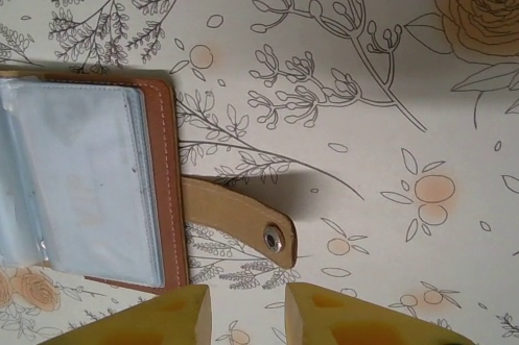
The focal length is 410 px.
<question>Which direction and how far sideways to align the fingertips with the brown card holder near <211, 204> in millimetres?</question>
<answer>Roughly 14mm to the left.</answer>
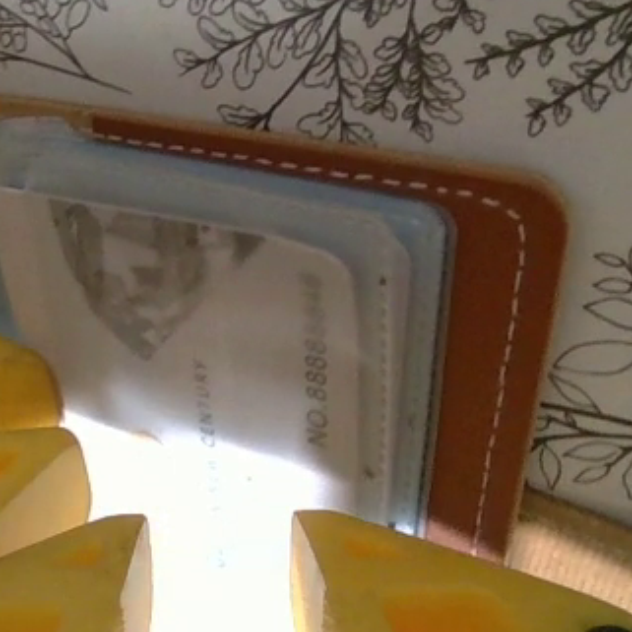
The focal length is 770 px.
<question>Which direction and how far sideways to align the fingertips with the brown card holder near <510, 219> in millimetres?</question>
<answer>Roughly 29mm to the right.</answer>
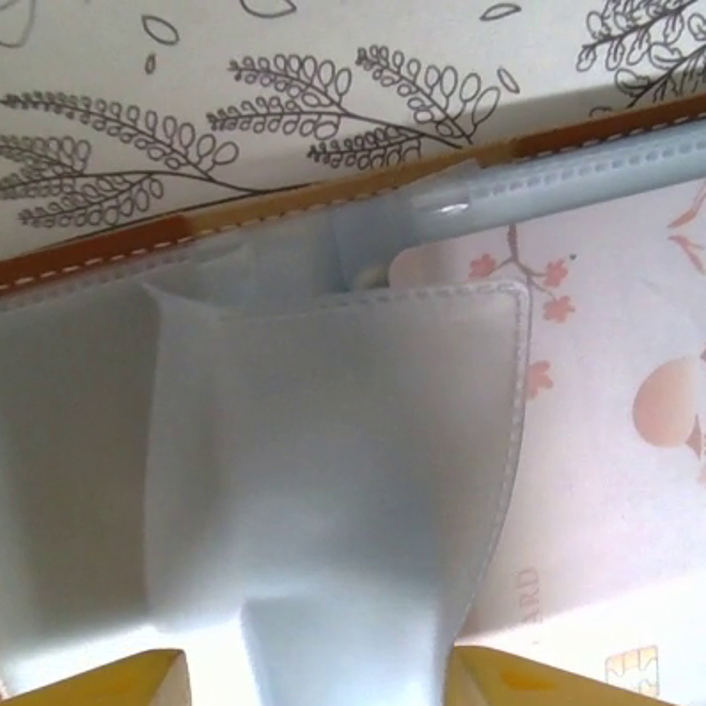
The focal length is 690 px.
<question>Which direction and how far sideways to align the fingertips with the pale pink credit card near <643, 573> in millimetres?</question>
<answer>Roughly 49mm to the right.</answer>
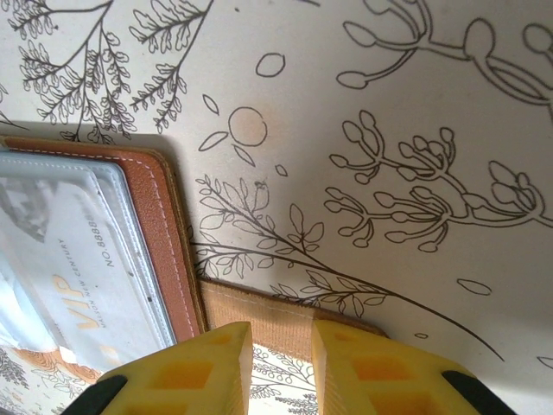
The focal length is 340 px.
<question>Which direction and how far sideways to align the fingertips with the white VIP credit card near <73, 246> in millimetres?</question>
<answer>Roughly 65mm to the left.</answer>
